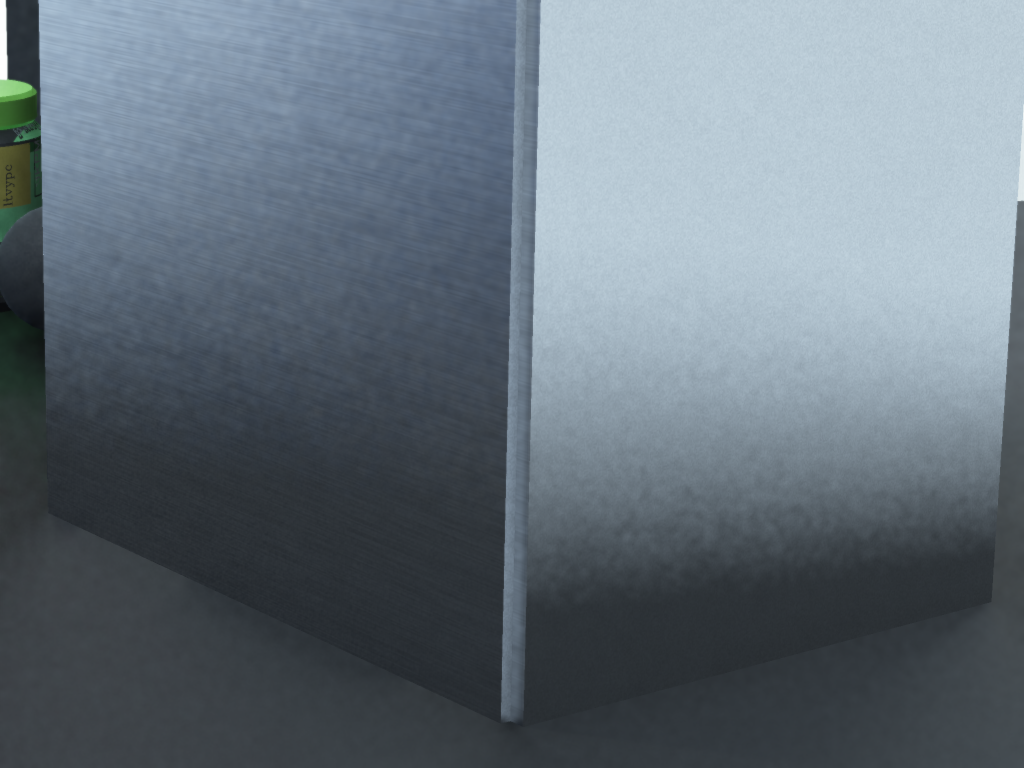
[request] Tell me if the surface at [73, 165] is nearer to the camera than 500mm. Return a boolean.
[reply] False
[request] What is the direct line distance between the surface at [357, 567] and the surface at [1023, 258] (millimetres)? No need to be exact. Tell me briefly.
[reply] ~705mm
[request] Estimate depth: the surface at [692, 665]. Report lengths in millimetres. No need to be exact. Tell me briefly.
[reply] Estimated at 852mm.
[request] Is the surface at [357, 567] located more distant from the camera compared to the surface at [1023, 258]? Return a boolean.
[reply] False
